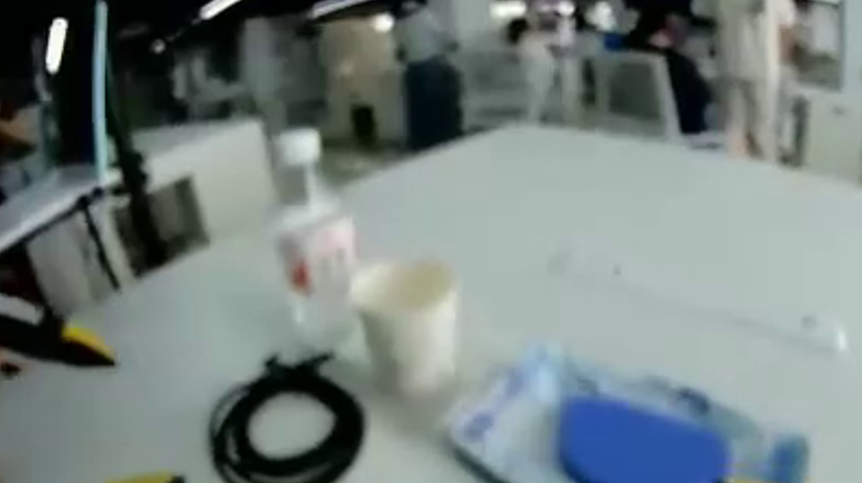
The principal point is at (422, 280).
Where would the cup be in the camera's coordinate system (x right, y down, z forward)? Give x, y, z in inches.

-0.5, 0.1, 12.5

Express the location of the bottle relative to the camera as a 3D vector in inches, with the axes being x right, y down, z forward.

-3.4, -1.2, 12.4

